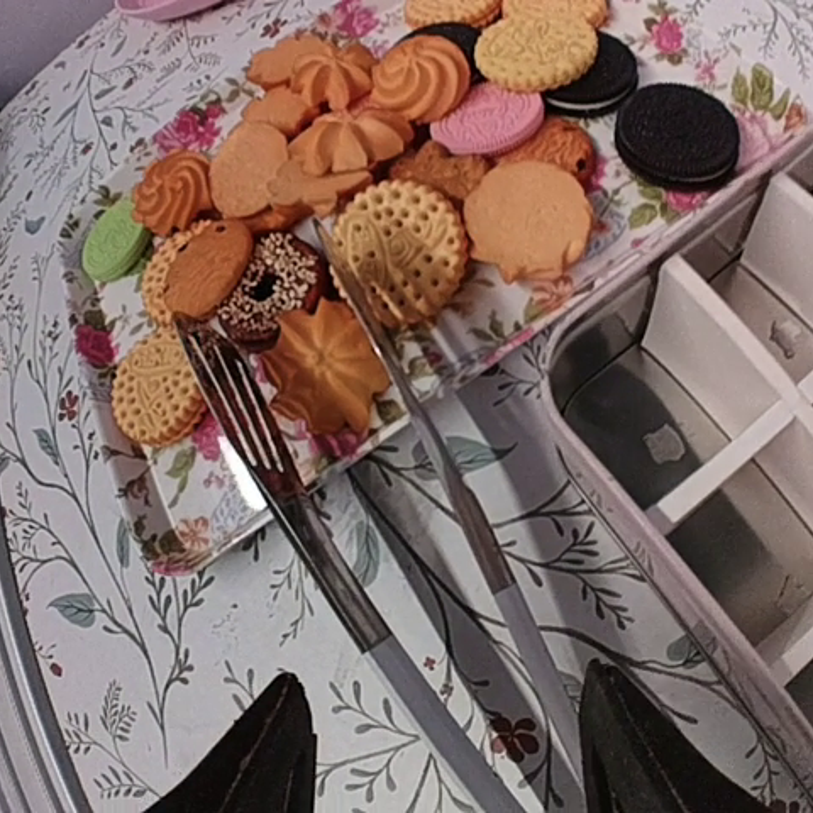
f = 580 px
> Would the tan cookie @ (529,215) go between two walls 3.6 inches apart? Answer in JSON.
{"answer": true}
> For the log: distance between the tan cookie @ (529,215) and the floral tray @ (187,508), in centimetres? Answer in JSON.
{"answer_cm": 15.7}
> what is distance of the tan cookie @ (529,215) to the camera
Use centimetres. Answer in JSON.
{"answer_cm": 17.4}
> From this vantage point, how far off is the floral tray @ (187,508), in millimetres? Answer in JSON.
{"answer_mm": 196}
